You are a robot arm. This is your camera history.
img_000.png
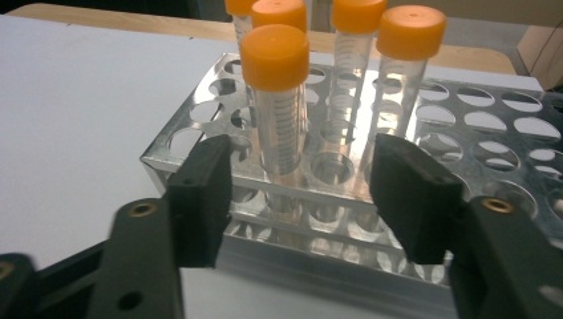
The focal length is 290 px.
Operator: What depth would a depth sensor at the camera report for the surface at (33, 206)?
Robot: 7.9 inches
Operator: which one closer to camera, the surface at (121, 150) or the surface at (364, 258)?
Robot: The surface at (364, 258)
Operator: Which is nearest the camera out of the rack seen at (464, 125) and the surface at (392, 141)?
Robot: The surface at (392, 141)
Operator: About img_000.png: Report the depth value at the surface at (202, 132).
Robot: 5.6 inches
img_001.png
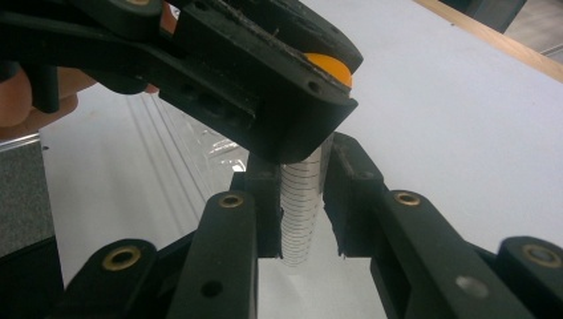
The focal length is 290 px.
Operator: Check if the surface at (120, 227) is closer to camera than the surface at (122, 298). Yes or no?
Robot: No
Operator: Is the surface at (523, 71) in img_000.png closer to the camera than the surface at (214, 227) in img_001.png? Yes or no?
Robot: No
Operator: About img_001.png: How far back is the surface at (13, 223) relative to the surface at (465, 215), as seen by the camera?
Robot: 27.5 inches
